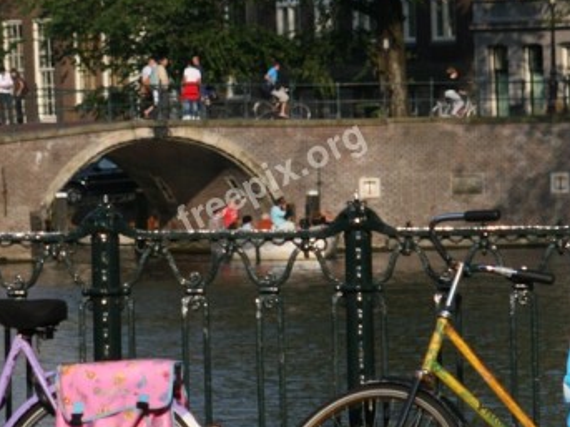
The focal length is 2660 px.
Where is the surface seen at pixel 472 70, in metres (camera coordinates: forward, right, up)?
(71.68, 5.06, 3.85)

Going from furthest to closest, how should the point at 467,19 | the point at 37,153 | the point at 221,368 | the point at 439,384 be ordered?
1. the point at 467,19
2. the point at 37,153
3. the point at 221,368
4. the point at 439,384

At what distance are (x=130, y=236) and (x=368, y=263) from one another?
2.89 ft

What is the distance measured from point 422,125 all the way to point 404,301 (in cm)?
2110

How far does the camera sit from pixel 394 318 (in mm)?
35572

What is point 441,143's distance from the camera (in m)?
60.6

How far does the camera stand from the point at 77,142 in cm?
5962

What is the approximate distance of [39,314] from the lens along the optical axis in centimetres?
930

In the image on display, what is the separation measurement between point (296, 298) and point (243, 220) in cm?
1302

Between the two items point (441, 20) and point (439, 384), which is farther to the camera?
point (441, 20)

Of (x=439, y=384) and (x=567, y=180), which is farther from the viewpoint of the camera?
(x=567, y=180)

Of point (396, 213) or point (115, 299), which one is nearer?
point (115, 299)

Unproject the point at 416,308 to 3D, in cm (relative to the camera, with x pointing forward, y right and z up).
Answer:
(3863, 191, -138)

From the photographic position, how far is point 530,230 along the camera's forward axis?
9.46m

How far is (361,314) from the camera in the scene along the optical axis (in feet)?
31.8

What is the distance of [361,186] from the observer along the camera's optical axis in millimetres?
60337

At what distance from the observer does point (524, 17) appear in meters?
70.4

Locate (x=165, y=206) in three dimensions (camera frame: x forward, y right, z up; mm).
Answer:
(65720, -2952, 164)

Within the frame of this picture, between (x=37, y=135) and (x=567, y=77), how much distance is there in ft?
43.8

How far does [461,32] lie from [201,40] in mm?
12581

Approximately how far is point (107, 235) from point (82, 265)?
1679 inches

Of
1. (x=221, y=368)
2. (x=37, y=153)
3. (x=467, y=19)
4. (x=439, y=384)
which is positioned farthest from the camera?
(x=467, y=19)

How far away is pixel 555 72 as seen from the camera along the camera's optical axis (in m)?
65.5
